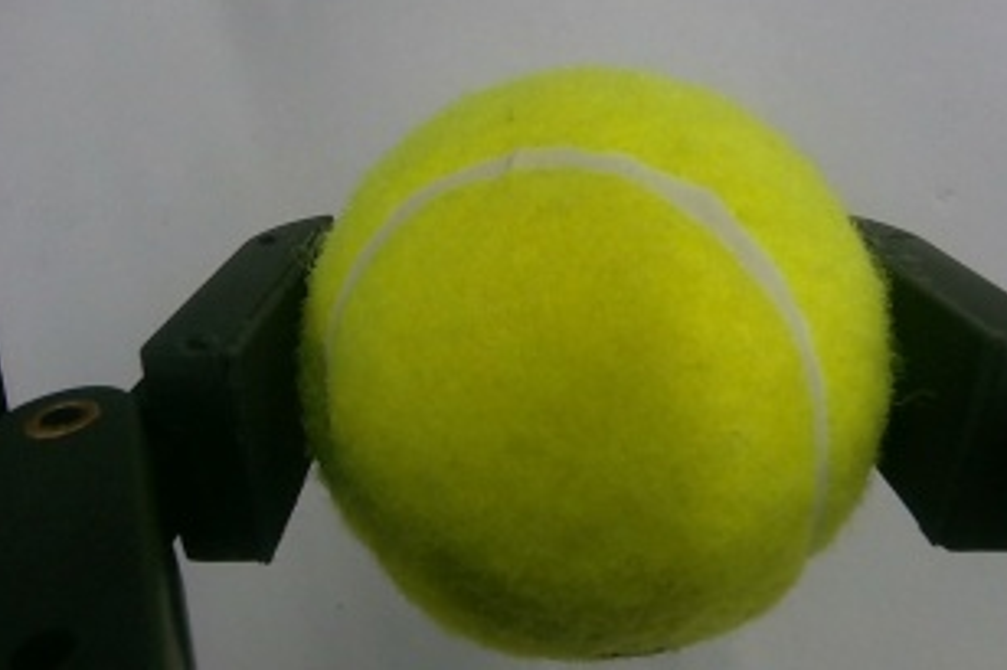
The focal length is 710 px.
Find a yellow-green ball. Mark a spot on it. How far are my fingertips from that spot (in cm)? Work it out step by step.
Where the fingertips would meet: pixel (581, 318), depth: about 11.2 cm
Yellow-green ball: pixel (596, 367), depth: about 6.5 cm
Forward = object depth - fingertip depth = 6.5 - 11.2 = -4.7 cm
Right of the fingertips: about -0.2 cm
Down from the fingertips: about 0.2 cm
Distance = sqrt(forward^2 + right^2 + down^2) = sqrt((-4.7)^2 + (-0.2)^2 + 0.2^2) = 4.7 cm
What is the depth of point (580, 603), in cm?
6.8
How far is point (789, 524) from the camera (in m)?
0.07
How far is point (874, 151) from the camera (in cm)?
18.7
